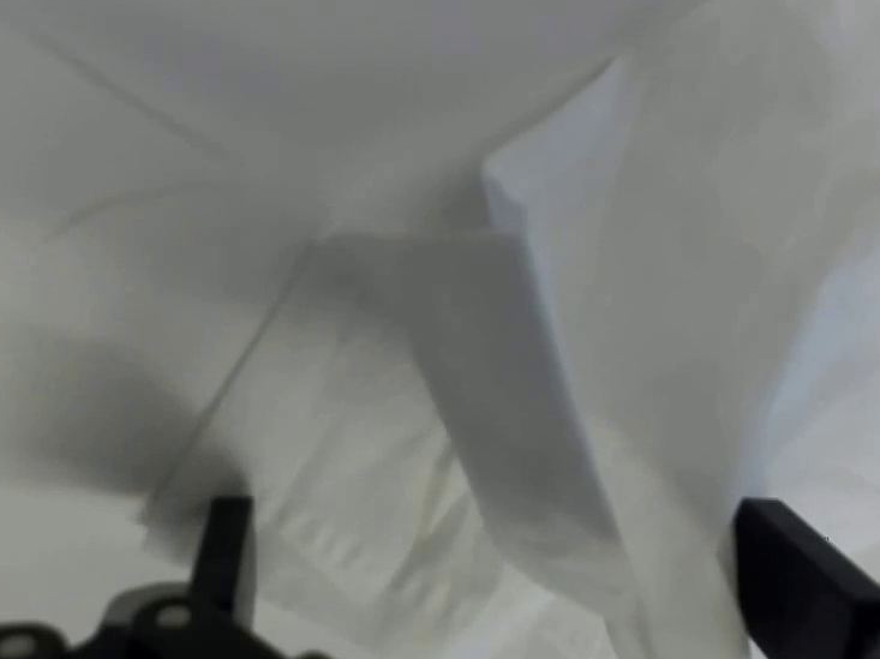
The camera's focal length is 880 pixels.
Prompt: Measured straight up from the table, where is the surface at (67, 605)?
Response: 0.000 metres

